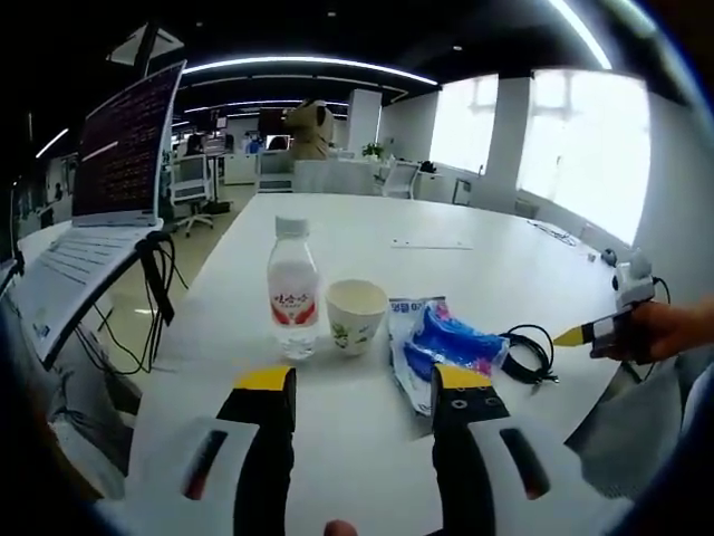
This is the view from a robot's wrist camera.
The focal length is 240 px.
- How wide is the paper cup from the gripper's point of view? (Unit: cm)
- 6.4 centimetres
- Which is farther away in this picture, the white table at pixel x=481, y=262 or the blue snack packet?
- The white table
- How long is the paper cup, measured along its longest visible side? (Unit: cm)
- 9.5 centimetres
